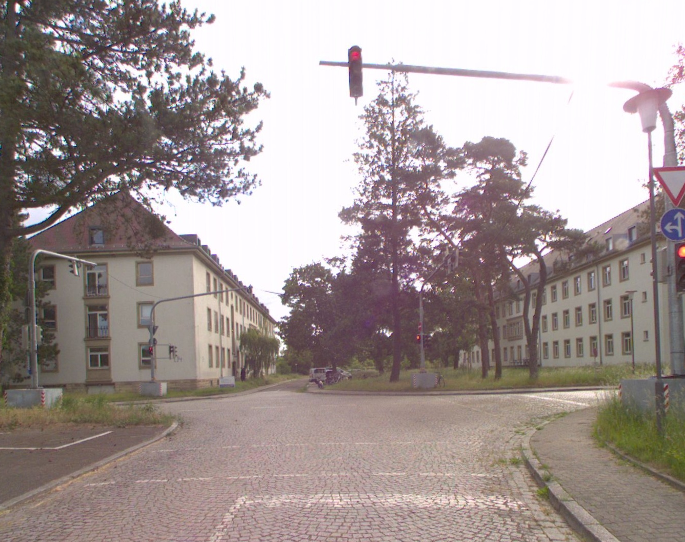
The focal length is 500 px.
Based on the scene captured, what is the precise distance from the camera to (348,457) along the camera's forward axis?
25.9 feet

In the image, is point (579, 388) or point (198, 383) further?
point (198, 383)

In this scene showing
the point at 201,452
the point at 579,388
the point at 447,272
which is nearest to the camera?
the point at 201,452

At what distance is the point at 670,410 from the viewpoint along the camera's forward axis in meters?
7.87

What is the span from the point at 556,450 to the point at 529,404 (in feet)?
37.5

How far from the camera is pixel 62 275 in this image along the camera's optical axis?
138 ft

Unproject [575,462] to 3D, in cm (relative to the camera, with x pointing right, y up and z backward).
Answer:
(340, -274, -700)

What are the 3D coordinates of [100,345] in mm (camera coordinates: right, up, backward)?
(-20564, -6209, -41108)

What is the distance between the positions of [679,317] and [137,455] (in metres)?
47.1

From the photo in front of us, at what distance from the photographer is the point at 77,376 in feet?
133

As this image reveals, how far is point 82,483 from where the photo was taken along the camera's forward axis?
6.96 meters

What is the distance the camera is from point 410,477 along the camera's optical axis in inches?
254

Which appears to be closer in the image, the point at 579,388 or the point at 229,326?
the point at 579,388

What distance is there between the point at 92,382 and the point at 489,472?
136ft

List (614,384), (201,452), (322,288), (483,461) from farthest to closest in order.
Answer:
(322,288), (614,384), (201,452), (483,461)

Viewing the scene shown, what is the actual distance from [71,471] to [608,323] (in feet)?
178

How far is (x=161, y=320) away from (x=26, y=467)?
35.4m

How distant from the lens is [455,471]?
703cm

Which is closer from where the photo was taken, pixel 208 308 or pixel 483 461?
pixel 483 461

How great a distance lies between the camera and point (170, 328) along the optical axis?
41.6 m

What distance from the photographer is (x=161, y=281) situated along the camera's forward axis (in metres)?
42.4

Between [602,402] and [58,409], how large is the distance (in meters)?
16.4

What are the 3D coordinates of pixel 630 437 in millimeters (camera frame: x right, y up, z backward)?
(4351, -2481, -7337)
